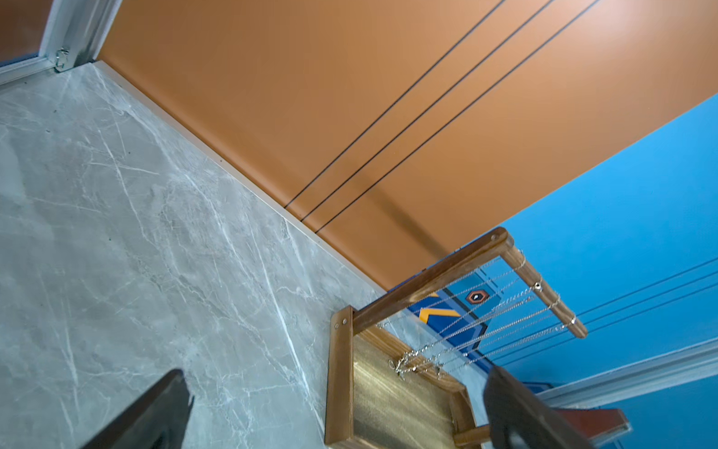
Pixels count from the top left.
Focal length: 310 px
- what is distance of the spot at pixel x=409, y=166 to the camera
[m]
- 0.477 m.
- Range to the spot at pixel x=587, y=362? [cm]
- 80.4 cm.
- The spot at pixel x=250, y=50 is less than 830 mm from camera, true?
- Yep.
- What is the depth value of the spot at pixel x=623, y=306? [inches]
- 26.5 in.
